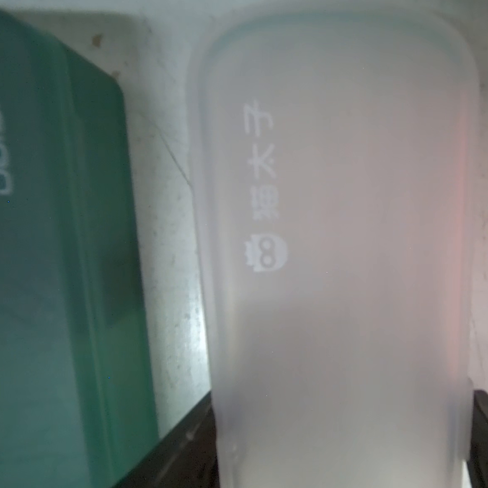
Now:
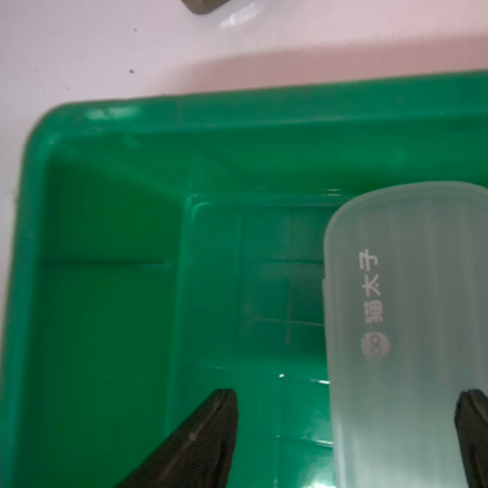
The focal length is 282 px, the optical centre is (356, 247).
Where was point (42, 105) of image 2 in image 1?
out of view
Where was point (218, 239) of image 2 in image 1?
out of view
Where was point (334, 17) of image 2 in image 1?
out of view
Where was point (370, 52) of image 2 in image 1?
out of view
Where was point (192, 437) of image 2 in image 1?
on the gripper
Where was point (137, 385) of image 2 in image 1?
out of view
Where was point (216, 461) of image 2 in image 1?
on the gripper
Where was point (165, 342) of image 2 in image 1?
out of view
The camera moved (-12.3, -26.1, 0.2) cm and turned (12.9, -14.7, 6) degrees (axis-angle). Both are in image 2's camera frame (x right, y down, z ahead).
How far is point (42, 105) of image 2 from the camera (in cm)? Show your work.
In image 1: out of view, so can't triangulate
Depth by eye ≈ 17.7 cm
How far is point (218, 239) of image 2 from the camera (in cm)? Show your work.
In image 1: out of view, so can't triangulate
Depth by eye ≈ 14.5 cm
